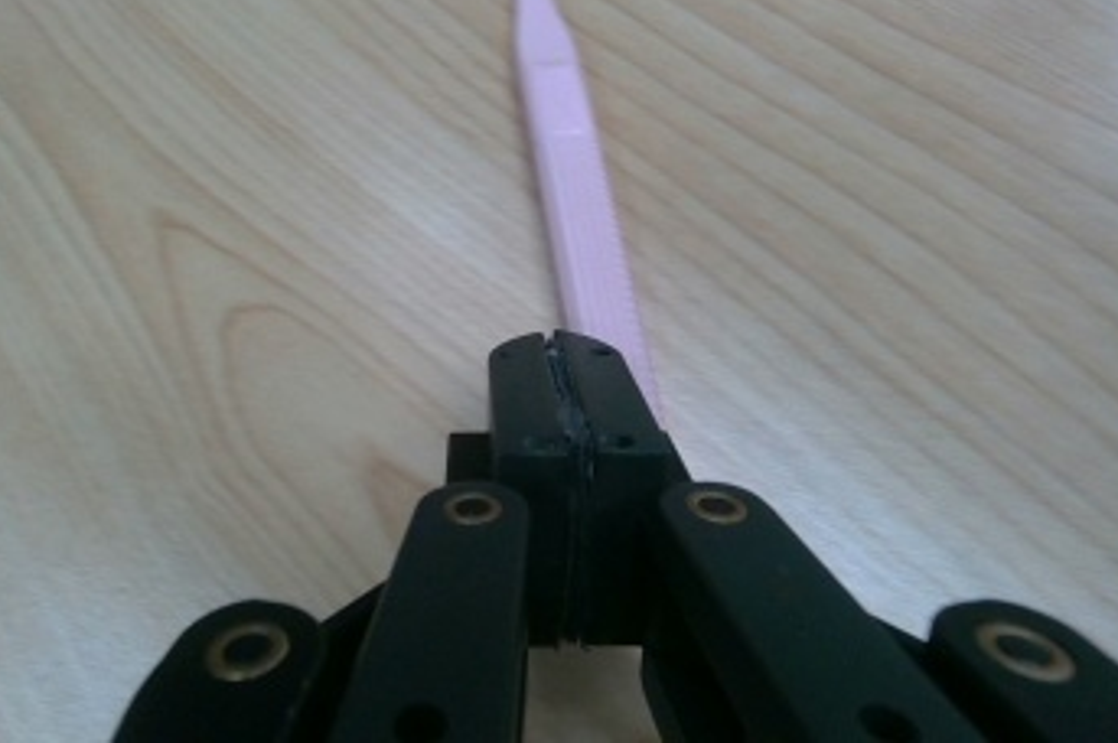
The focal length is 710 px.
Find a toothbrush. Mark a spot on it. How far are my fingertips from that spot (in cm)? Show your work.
Where the fingertips would meet: pixel (543, 392), depth ≈ 11.2 cm
Toothbrush: pixel (591, 278), depth ≈ 12.6 cm
Ahead = object depth - fingertip depth = 12.6 - 11.2 = 1.4 cm
Right of the fingertips ≈ 1.0 cm
Down from the fingertips ≈ -1.9 cm
Total distance = sqrt(ahead^2 + right^2 + down^2) = sqrt(1.4^2 + 1.0^2 + (-1.9)^2) = 2.6 cm
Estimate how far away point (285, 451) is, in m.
0.12
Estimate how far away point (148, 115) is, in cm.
15.9
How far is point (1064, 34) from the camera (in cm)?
13.4
